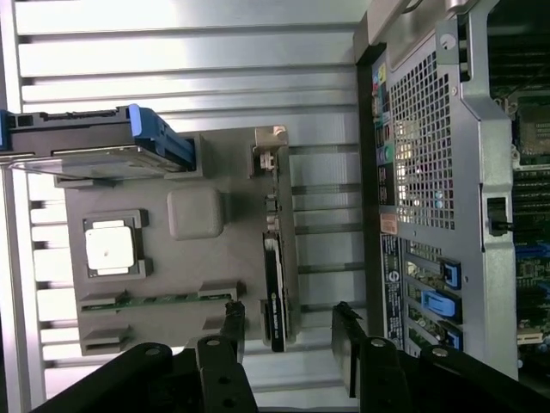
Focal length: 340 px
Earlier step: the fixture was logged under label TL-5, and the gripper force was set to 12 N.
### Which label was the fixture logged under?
TL-5

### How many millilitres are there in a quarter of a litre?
There are 250 millilitres in a quarter of a litre.

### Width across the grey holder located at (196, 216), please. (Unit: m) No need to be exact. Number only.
0.03

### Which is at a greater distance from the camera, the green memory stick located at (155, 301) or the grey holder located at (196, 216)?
green memory stick

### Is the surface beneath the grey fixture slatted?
Yes, it is.

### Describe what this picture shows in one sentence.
A robot gripper is held over a grey fixture holding computer parts, with an open metal computer case to its right on a slatted metal surface.

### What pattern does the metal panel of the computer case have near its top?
It has a grid of small holes.

